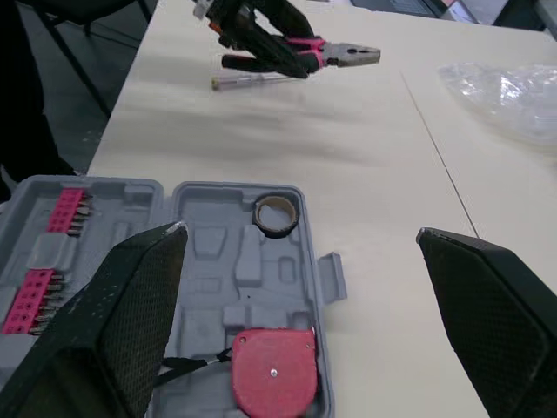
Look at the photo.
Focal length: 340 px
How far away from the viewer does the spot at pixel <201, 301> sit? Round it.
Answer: It's about 25 centimetres away.
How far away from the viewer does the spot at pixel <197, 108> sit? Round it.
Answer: It's about 40 centimetres away.
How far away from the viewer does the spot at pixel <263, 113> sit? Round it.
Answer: It's about 41 centimetres away.
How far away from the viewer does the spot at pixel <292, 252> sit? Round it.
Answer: It's about 29 centimetres away.
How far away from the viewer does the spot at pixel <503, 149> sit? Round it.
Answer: It's about 44 centimetres away.
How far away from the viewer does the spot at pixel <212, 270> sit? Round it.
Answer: It's about 27 centimetres away.
